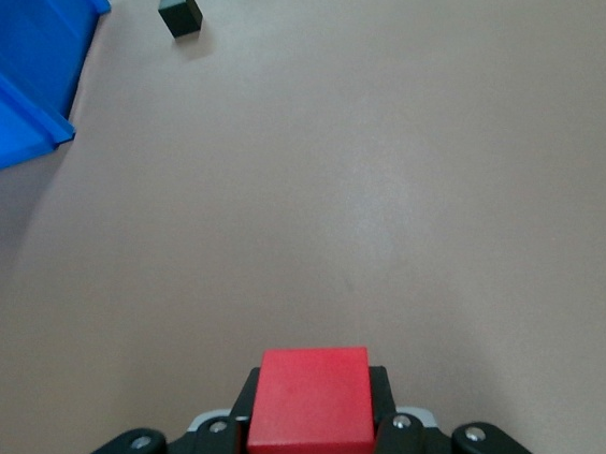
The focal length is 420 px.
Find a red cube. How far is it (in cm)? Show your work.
Pixel: (312, 434)
Opposite edges: (250, 420), (372, 420)
Size in pixels = 372 - 250 = 122 px
Real size ≈ 3.5 cm
Distance = focal length × real size / size in pixels = 420 × 3.5 / 122 = 12.0 cm
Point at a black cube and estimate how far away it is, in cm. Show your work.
Pixel: (179, 11)
Opposite edges: (164, 21), (197, 4)
Size in pixels = √((197 - 164)² + (21 - 4)²) = 37 px
Real size ≈ 4.3 cm
Distance = focal length × real size / size in pixels = 420 × 4.3 / 37 = 48.8 cm
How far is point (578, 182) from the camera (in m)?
0.27
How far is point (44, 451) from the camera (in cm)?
24.8
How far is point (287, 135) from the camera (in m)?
0.35
